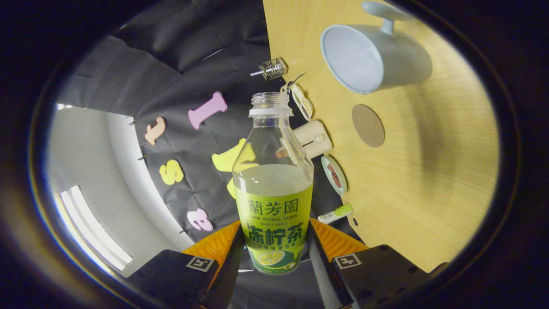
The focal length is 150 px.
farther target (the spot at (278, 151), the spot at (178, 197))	spot at (178, 197)
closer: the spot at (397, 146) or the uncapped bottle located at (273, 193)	uncapped bottle located at (273, 193)
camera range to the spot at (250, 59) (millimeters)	749
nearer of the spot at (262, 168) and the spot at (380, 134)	spot at (262, 168)
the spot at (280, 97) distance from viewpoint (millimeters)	95
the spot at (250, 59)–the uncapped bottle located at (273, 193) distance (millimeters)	973
